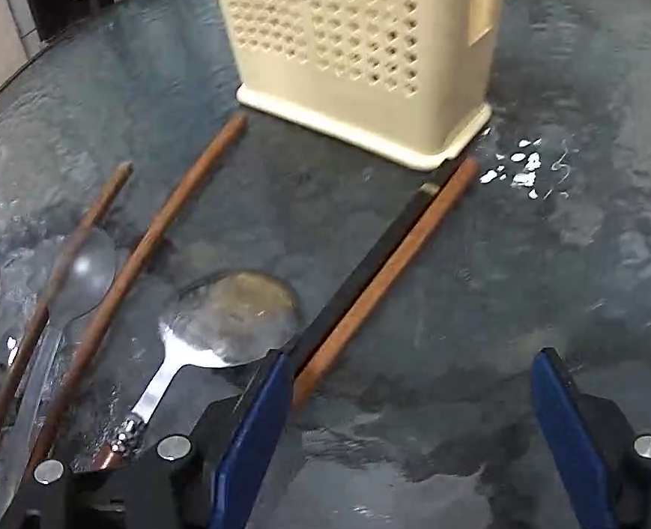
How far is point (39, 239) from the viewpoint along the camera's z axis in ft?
0.684

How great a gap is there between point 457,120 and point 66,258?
19.4cm

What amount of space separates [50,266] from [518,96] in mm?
262

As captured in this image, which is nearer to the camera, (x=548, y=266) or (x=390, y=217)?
(x=548, y=266)

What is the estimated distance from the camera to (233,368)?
0.496ft

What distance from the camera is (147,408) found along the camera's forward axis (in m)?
0.132

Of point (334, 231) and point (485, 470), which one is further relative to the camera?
point (334, 231)

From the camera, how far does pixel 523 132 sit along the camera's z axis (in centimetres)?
21.0

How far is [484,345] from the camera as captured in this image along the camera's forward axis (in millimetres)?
146

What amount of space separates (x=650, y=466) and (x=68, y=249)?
0.761 ft

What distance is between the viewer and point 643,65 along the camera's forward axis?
0.811 ft

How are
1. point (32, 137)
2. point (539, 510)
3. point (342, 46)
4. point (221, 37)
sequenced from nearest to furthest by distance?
1. point (539, 510)
2. point (342, 46)
3. point (32, 137)
4. point (221, 37)

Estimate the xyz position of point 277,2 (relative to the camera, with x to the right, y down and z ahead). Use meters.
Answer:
(-0.026, -0.115, 0.182)

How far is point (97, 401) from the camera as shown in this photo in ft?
0.496

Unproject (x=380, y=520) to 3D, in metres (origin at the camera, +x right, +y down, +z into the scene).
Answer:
(0.013, 0.073, 0.117)

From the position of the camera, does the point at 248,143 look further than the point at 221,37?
No

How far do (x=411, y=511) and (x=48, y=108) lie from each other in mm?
359

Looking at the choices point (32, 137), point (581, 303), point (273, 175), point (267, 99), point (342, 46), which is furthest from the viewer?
point (32, 137)

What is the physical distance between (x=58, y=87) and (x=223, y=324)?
30.5 centimetres

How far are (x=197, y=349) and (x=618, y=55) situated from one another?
326 mm

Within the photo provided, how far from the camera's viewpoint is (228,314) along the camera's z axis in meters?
0.159

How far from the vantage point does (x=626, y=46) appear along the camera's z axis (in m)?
0.265

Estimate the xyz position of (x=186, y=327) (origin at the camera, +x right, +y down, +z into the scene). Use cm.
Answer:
(-4.7, 2.1, 15.1)
